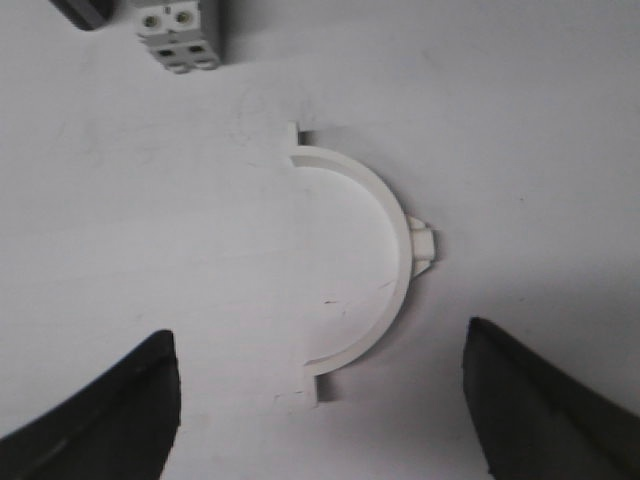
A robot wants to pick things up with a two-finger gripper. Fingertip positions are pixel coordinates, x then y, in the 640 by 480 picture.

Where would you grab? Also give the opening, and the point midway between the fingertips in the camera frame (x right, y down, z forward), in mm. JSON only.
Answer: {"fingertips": [[342, 210], [424, 194]], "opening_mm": 47, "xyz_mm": [37, -15, 276]}

